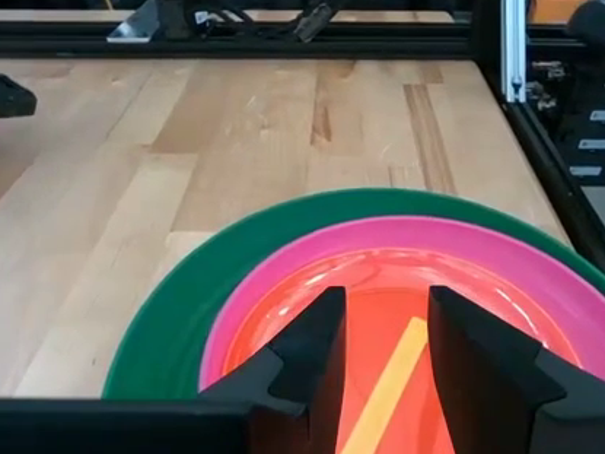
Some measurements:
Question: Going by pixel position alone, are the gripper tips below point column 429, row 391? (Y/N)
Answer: N

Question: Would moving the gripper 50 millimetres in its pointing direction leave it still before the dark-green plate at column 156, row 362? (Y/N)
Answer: Y

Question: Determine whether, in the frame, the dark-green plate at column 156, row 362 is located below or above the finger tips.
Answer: below

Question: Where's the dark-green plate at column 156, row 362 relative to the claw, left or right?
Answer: left

